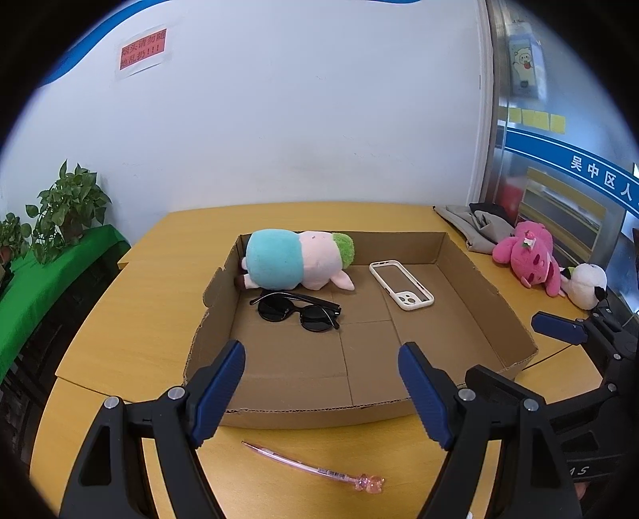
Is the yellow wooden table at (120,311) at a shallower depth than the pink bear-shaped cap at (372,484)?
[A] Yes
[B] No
B
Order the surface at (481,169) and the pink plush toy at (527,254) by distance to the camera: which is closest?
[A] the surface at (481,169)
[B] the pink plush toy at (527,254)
B
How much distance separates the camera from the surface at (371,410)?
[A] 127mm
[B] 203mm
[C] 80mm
B
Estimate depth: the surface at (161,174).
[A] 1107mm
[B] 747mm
B
